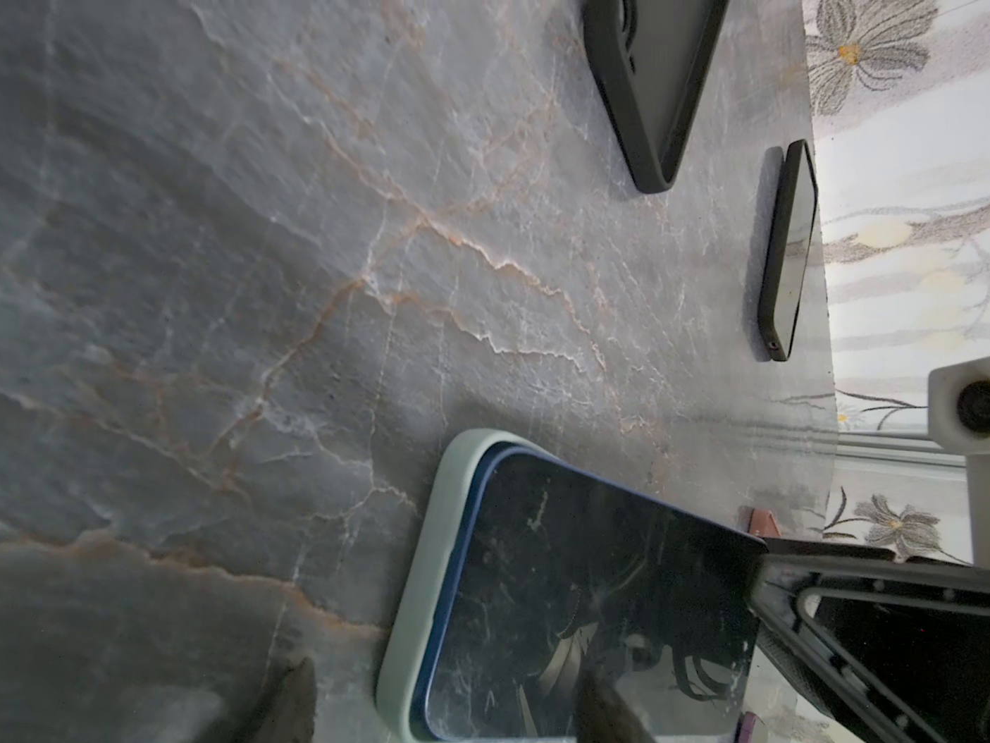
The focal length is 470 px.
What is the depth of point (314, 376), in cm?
9.7
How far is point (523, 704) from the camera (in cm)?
12.9
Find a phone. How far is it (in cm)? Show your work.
Location: (794, 206)
Opposite edges: (771, 356), (806, 142)
Apparent span = sqrt((806 - 771)**2 + (356 - 142)**2) = 217 px
Actual span ~ 15.9 cm
Distance = focal length * actual span / apparent span = 470 * 15.9 / 217 = 34.4 cm
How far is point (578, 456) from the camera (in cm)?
17.5
